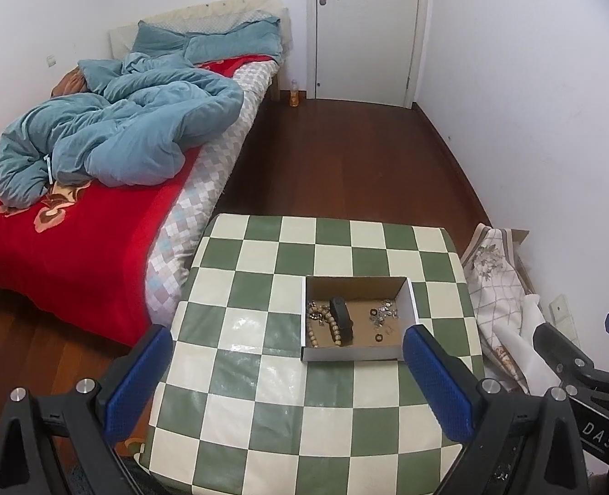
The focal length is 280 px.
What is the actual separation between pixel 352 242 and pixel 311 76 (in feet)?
6.641

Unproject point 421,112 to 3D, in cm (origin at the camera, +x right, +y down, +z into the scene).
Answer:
(100.0, -113.1, 202.6)

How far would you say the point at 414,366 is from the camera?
0.334 ft

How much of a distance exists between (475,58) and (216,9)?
1854 millimetres

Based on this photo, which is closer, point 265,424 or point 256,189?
point 265,424

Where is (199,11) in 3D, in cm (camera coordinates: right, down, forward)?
(-78.4, -184.9, 149.1)

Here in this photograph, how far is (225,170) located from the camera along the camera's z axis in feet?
2.599

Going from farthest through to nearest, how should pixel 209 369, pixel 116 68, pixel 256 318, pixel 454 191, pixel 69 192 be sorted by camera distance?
pixel 454 191
pixel 116 68
pixel 69 192
pixel 256 318
pixel 209 369

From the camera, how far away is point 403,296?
18.23 inches

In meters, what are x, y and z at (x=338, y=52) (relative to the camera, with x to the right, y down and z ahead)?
(0.302, -1.565, 1.857)

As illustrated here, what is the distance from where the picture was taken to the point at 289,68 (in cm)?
198.5

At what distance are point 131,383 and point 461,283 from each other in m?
0.606

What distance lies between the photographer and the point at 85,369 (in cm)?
73.9

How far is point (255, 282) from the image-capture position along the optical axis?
1.716 feet

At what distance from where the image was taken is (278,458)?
1.073 feet

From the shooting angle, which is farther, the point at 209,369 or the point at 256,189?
the point at 256,189

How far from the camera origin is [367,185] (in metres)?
1.439

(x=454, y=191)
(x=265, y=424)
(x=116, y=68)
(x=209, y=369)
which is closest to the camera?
(x=265, y=424)

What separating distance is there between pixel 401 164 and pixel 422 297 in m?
1.292

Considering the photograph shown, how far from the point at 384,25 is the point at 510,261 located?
1.946 meters

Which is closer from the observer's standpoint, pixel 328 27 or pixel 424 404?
pixel 424 404

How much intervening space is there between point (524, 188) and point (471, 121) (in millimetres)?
610

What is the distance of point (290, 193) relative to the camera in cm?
136.9
